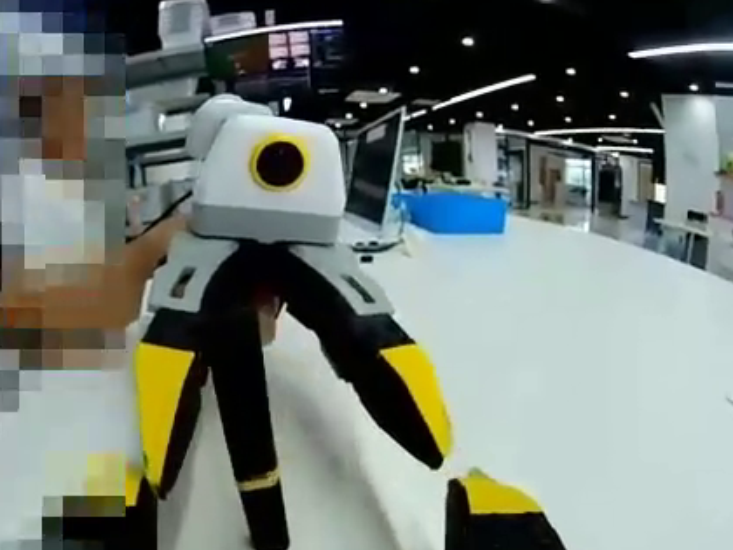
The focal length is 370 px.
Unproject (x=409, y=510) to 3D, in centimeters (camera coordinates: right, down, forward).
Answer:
(2.3, 10.4, 14.0)

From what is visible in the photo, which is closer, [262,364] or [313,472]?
[262,364]

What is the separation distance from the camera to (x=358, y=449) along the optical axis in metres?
0.181

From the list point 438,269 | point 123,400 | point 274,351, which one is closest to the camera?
point 123,400

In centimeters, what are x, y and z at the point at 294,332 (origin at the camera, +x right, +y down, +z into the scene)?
(-6.5, 5.2, 32.5)

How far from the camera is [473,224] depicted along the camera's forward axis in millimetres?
872

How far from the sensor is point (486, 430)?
196 mm

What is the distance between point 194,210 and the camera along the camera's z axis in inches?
6.50

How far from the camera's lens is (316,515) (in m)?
0.135

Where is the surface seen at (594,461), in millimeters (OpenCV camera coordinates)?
(133, 99, 159)

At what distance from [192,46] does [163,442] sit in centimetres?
233.8

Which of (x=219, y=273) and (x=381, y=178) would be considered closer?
(x=219, y=273)

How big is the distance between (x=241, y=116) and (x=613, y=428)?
28.2cm

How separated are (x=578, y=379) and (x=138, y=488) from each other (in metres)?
0.286

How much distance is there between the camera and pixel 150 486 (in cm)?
7.8

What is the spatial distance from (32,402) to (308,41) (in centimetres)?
162.1

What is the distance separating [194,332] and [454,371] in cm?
19.7

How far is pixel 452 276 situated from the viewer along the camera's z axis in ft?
1.690

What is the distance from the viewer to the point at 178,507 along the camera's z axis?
0.420ft

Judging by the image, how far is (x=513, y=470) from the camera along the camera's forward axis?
0.529ft

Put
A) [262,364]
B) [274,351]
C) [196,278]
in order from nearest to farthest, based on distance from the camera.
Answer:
[262,364] → [196,278] → [274,351]

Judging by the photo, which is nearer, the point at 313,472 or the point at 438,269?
the point at 313,472

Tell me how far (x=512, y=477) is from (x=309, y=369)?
0.164m
